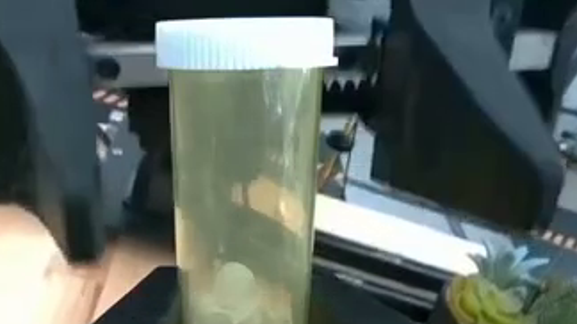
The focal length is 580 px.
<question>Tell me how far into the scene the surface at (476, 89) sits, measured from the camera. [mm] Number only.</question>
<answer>96</answer>
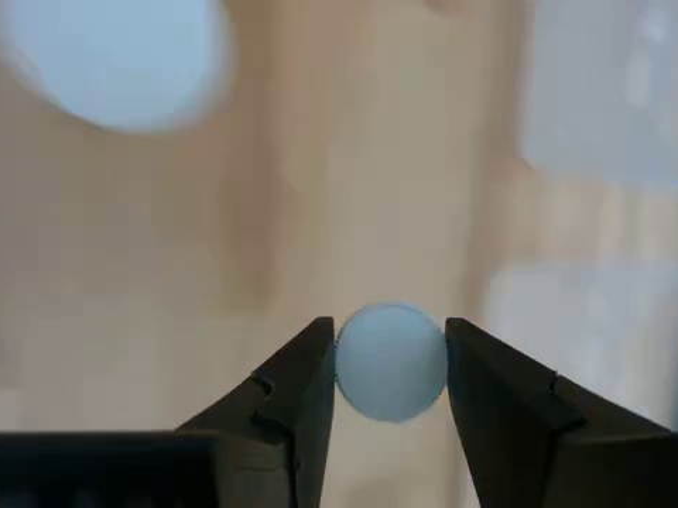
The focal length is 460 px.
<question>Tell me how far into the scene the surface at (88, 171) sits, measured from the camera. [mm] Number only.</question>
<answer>162</answer>
